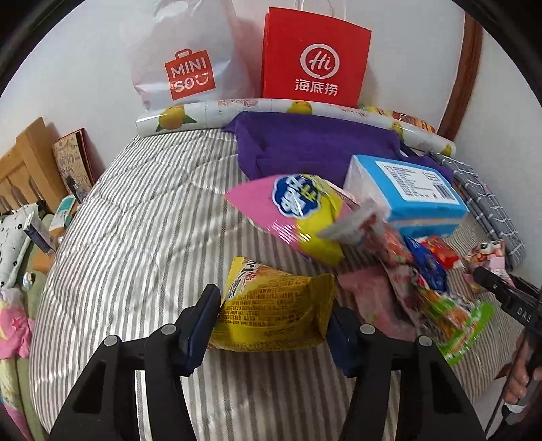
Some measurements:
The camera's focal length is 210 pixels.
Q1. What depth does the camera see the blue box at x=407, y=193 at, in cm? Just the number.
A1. 16.5

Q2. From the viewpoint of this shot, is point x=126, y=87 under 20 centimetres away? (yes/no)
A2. No

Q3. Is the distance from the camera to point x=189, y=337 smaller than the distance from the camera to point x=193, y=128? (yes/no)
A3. Yes

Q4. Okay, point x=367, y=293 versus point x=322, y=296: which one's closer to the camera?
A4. point x=322, y=296

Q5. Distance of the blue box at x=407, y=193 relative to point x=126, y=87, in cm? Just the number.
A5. 65.6

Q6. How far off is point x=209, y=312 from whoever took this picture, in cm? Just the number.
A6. 8.8

